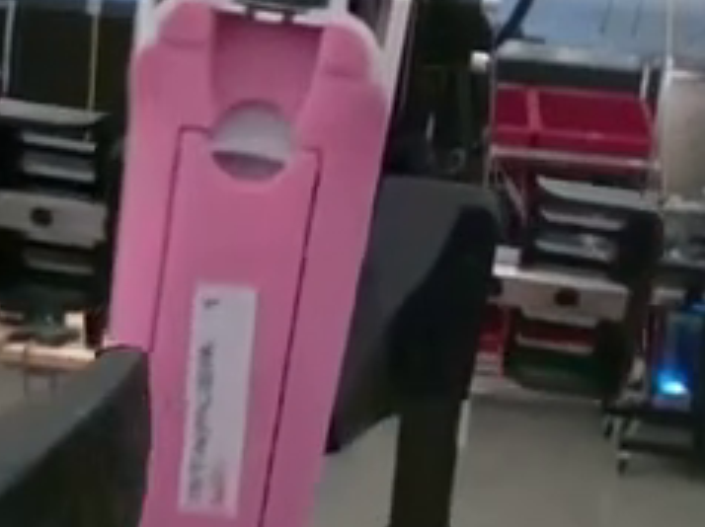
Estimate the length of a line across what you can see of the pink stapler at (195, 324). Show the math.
True size ≈ 3.9 cm
Edges: (112, 314), (344, 343)
Size in pixels = √((344 − 112)² + (343 − 314)²) = 234 px
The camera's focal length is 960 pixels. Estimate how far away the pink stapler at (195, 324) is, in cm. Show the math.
Distance = focal length × true size ÷ size in pixels = 960 × 3.9 ÷ 234 = 16.0 cm
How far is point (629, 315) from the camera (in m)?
0.25
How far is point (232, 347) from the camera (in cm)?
15.9
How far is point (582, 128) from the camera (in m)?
4.99
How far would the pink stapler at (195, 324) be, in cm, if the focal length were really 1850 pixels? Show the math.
Distance = focal length × true size ÷ size in pixels = 1850 × 3.9 ÷ 234 = 30.8 cm
